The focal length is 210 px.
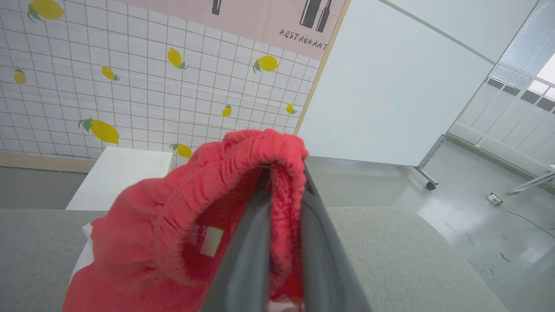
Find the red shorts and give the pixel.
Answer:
(173, 225)

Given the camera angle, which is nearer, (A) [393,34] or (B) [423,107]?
(A) [393,34]

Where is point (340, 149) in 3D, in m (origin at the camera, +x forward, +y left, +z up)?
(1.099, -0.332, 0.002)

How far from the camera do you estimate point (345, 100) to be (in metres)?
0.935

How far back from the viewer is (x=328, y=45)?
2.195 feet

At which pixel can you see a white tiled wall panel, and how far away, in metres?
(129, 86), 0.605 metres

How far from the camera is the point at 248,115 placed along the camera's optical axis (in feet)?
2.445

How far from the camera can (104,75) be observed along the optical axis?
0.572 meters

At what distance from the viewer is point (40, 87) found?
547mm

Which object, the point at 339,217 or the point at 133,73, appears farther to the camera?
the point at 133,73

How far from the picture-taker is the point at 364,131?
107.1 centimetres

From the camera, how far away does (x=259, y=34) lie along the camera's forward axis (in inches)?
23.95

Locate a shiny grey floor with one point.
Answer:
(477, 195)

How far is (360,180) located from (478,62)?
826 mm

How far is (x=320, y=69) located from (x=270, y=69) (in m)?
0.170

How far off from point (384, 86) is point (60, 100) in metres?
1.152

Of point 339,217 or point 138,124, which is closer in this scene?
point 339,217

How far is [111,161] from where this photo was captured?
2.139ft

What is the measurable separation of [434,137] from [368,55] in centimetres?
76.8

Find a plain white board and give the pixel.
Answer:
[390,86]

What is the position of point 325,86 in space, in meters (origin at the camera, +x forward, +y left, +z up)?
(0.868, -0.201, 0.255)

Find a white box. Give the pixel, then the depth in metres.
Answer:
(116, 173), 0.620 metres
